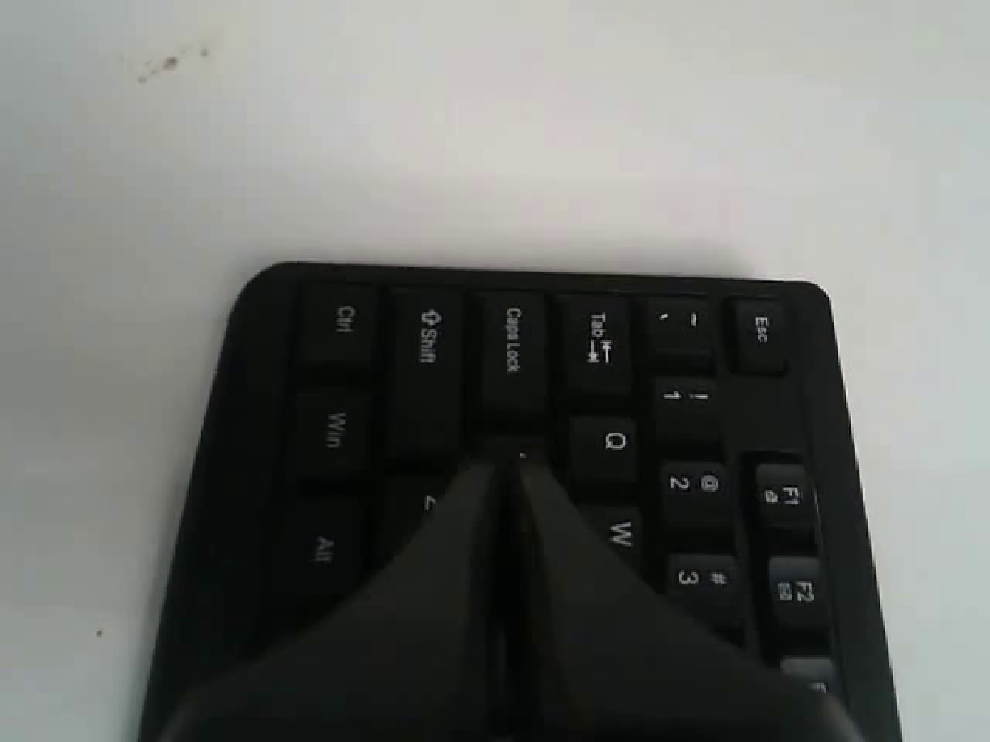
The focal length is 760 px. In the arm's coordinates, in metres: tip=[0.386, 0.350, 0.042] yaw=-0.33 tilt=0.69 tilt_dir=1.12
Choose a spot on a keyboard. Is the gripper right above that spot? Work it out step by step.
Keyboard: pixel (356, 340)
Where the gripper would land: (472, 565)
Error right in the picture ≈ -0.029 m
Error up in the picture ≈ 0.046 m
Picture right, in the arm's axes = (cos(yaw), sin(yaw)) = (cos(-0.33), sin(-0.33)) = (0.946, -0.324)
Picture up, in the arm's axes = (-sin(yaw), cos(yaw)) = (0.324, 0.946)
Move = error right × picture right + error up × picture up = -0.029 × (0.946, -0.324) + 0.046 × (0.324, 0.946) = (-0.013, 0.053) m
New position = tip + move = (0.386, 0.350) + (-0.013, 0.053) = (0.373, 0.403) m
Length of the move = √((-0.013)² + 0.053²) = 0.055 m
Lined up (within 0.02 m)? 0.055 ≥ 0.02, so no
